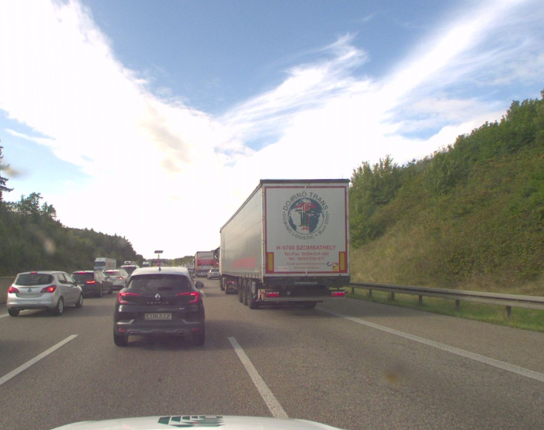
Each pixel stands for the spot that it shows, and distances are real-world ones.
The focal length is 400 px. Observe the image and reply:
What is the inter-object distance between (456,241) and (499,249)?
11.9 ft

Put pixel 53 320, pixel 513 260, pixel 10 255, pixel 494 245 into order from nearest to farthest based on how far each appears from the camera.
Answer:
pixel 53 320, pixel 513 260, pixel 494 245, pixel 10 255

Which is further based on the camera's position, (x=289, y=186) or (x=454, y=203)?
(x=454, y=203)

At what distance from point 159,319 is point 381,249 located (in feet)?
89.5

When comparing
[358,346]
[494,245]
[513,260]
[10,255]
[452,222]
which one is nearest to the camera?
[358,346]

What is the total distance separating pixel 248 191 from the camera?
1162 cm

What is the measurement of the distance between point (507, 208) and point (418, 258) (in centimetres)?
683

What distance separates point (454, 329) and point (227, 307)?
7303 millimetres

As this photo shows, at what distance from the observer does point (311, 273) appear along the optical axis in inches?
464

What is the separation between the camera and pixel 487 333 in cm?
954

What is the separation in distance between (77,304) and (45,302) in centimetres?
289

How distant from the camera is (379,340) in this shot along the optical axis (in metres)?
8.50

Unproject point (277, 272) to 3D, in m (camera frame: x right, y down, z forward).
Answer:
(0.05, 1.64, 11.57)

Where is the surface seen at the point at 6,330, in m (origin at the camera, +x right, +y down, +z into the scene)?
(-6.61, 2.78, 8.47)

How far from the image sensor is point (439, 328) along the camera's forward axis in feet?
33.6

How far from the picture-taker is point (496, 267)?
17915 millimetres

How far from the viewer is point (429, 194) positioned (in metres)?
37.6

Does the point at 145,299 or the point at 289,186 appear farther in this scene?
the point at 289,186

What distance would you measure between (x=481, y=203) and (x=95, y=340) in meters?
24.7

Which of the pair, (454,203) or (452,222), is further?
(454,203)

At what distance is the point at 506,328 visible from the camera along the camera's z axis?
10386mm

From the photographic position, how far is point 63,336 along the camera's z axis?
7926 mm

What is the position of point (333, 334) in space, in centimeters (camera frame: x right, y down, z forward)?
(128, 264, 905)
